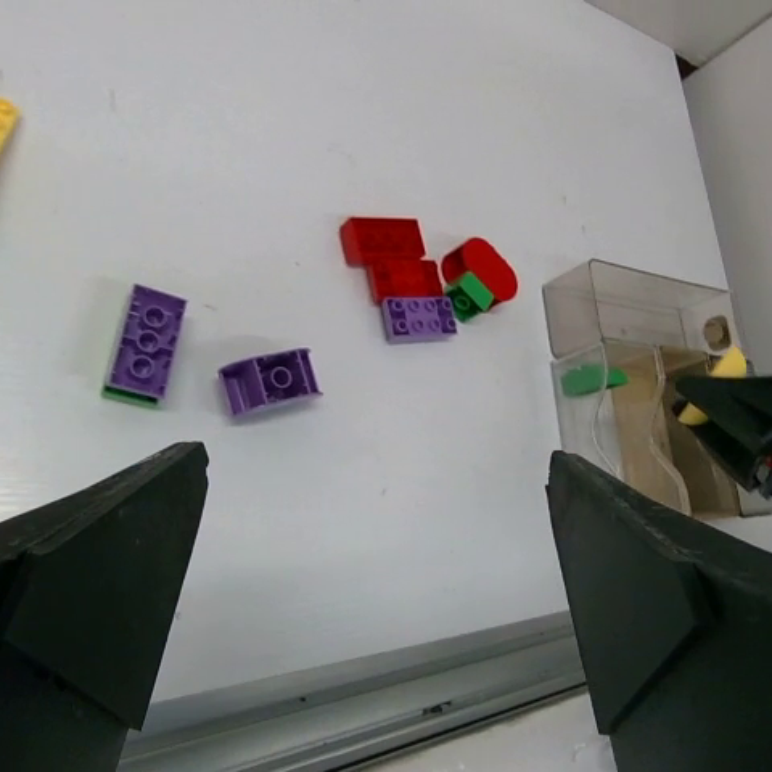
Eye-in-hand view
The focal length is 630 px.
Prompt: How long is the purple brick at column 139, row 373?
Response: 0.067 metres

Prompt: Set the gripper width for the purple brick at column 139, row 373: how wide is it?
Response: 0.029 metres

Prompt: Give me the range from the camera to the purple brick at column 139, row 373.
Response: 0.365 metres

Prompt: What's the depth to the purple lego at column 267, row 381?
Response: 0.392 metres

